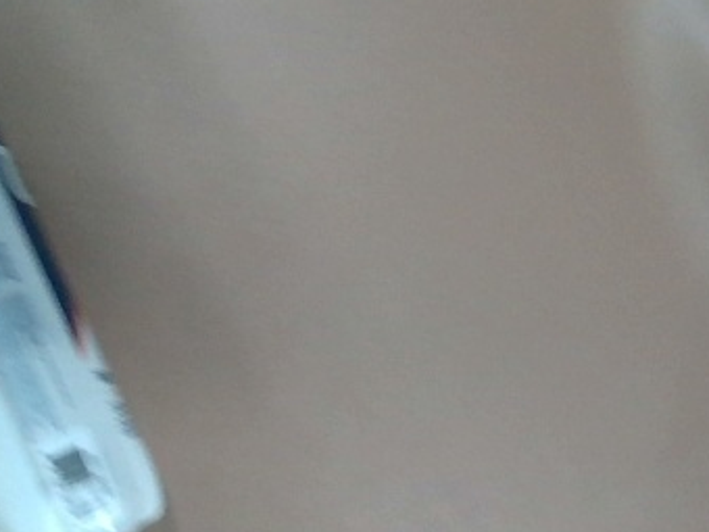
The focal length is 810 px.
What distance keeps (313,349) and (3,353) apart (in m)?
0.153

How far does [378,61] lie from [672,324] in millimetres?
222

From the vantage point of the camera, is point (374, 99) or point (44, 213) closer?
point (44, 213)

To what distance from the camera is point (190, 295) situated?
0.425 meters

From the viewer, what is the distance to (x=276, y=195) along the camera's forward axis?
1.437 ft

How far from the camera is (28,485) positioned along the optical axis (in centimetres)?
33.6

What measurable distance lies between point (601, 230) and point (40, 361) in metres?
0.303

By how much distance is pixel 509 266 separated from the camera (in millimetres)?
448

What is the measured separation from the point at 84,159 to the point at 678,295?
33.5 centimetres

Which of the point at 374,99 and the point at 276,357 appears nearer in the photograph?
the point at 276,357

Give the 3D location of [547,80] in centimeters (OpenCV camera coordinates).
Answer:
(11.0, -10.5, 46.6)

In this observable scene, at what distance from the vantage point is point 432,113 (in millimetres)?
456

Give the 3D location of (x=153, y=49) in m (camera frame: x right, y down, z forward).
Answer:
(-0.107, -0.114, 0.442)

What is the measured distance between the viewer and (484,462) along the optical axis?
1.413 feet

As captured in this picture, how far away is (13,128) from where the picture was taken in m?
0.426

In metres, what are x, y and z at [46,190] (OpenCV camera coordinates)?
(-0.158, -0.038, 0.424)

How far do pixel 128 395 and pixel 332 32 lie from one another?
224 mm

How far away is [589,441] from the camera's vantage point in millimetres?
439

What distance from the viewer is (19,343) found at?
353 mm

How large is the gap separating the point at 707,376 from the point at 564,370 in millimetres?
87
